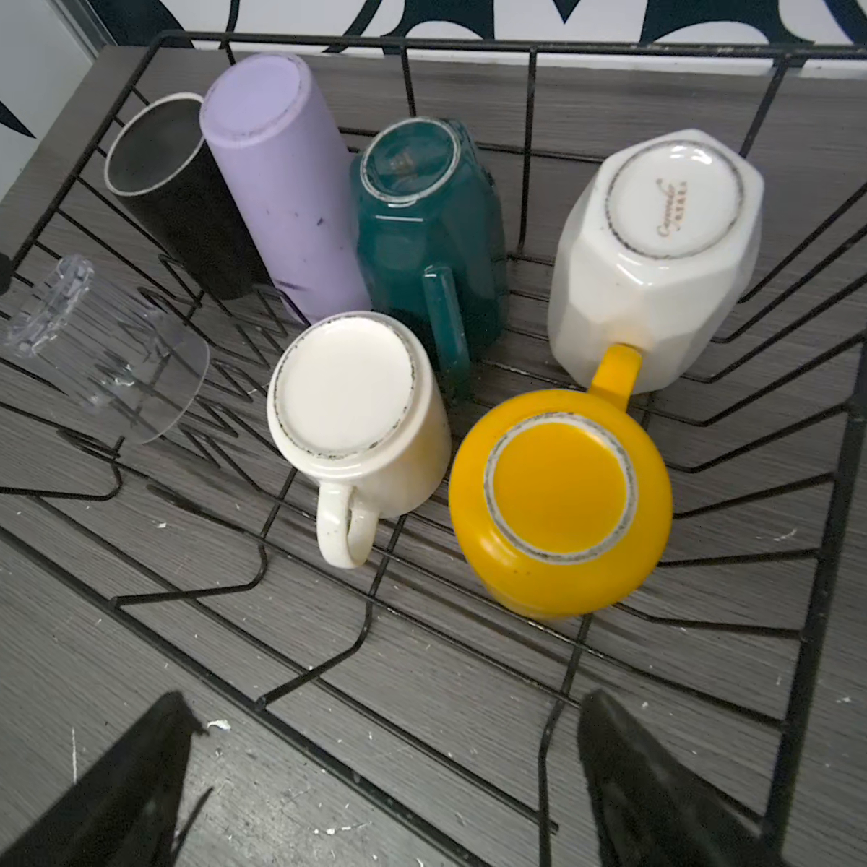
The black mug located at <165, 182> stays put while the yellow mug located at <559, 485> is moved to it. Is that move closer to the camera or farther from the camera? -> Farther.
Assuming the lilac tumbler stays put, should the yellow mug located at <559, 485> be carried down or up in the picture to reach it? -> Up.
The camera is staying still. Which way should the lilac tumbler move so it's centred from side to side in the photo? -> Right.
